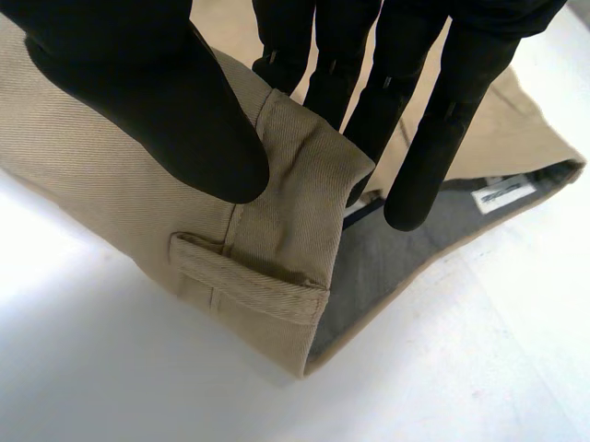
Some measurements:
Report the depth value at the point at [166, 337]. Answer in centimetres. 17.4 cm.
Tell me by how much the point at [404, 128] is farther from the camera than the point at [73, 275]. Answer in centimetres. 8.2 cm.
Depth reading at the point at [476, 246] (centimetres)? 23.5 cm.
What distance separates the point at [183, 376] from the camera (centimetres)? 17.1 cm.
